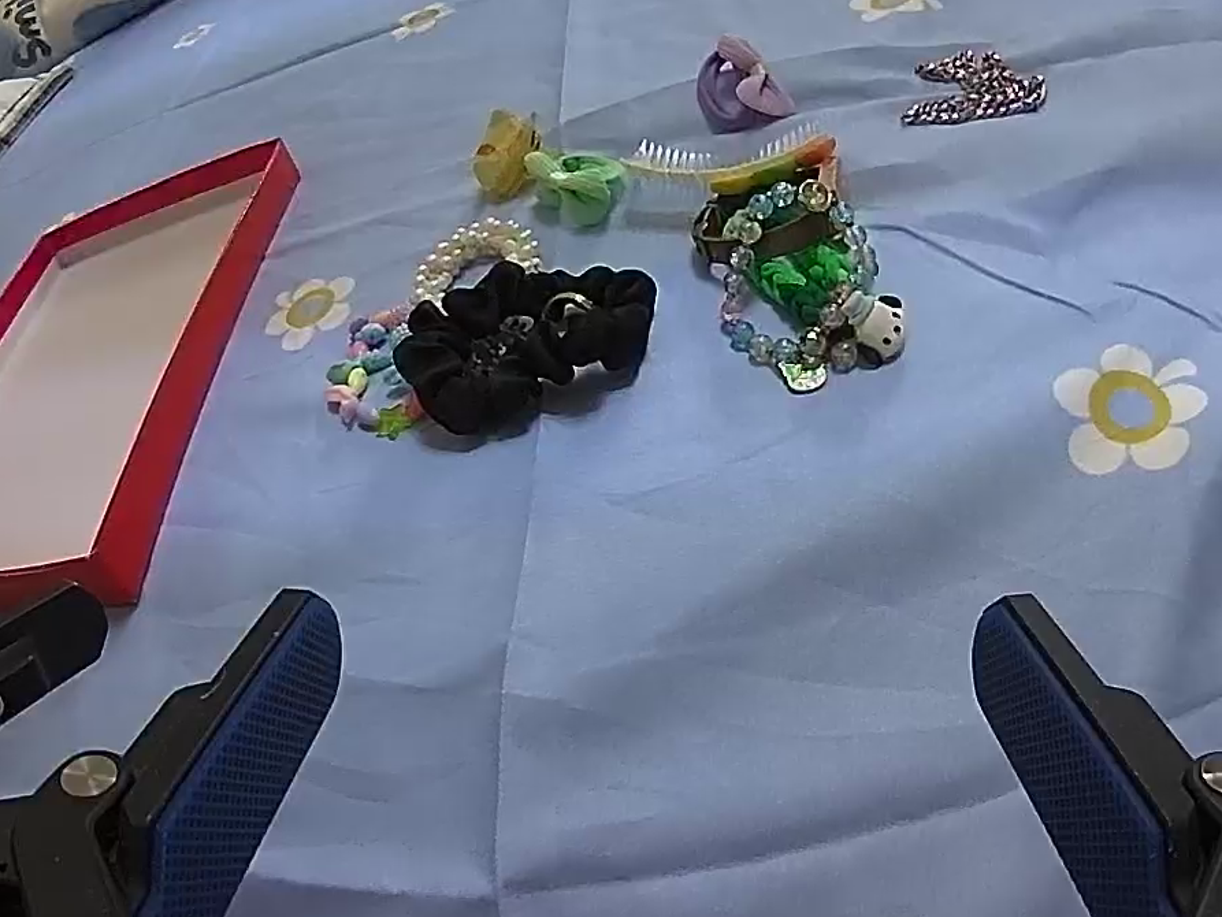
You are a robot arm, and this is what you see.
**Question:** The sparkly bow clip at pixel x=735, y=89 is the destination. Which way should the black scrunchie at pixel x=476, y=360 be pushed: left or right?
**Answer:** right

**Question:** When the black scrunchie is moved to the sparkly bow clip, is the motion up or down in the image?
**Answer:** up

